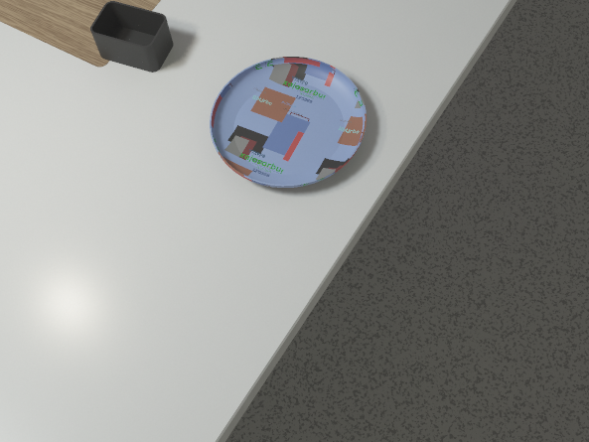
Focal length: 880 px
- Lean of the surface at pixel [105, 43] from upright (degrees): 0
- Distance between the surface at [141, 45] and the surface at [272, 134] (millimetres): 232
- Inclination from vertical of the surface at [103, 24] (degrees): 0
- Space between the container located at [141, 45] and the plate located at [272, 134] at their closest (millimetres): 101
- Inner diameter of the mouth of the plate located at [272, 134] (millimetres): 188
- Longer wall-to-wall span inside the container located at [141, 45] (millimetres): 84
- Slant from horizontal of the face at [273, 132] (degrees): 0
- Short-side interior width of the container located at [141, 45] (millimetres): 53
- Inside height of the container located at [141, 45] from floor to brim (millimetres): 48
